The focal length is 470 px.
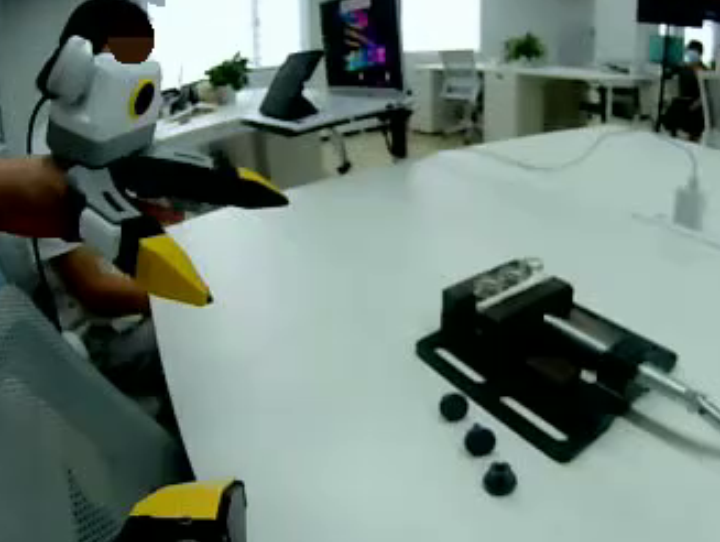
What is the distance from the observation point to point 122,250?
0.745 ft

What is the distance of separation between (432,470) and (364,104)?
80.3 centimetres

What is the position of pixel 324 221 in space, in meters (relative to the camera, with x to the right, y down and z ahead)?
(-0.049, -0.065, 0.628)

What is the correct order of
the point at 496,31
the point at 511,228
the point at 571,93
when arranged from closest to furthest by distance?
the point at 511,228 → the point at 571,93 → the point at 496,31

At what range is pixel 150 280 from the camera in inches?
9.14

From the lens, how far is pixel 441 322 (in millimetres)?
350

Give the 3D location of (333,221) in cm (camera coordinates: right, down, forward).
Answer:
(-3.6, -6.5, 62.4)

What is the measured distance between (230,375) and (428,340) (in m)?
0.159

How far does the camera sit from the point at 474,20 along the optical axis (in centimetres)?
471.3

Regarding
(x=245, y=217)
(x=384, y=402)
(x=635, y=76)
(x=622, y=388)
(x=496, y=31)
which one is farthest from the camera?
(x=496, y=31)

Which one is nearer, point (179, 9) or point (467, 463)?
point (467, 463)

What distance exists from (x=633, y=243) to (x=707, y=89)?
2093 mm

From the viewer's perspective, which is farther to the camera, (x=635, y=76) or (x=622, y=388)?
(x=635, y=76)

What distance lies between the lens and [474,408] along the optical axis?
0.938ft

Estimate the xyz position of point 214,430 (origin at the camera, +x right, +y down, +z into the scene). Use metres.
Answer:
(-0.105, 0.106, 0.300)

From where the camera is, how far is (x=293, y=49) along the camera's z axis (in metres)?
4.301

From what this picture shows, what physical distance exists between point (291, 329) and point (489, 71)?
420.4cm

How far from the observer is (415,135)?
472.9 centimetres

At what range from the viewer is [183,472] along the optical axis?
28.8 centimetres

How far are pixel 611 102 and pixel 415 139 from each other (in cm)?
196.0

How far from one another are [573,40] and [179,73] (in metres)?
4.880

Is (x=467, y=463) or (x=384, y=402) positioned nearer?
(x=467, y=463)

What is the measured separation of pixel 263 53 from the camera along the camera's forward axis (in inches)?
165.74
